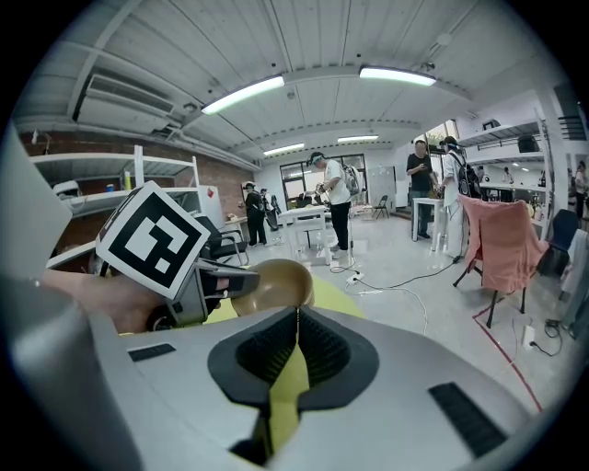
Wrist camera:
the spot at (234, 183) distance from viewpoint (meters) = 4.21
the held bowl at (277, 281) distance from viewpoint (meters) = 0.23
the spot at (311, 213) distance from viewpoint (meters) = 1.80
